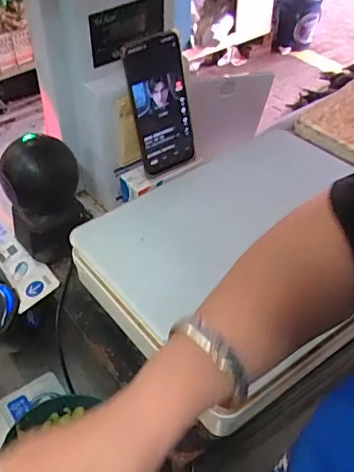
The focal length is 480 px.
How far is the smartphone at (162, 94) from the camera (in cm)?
59.2
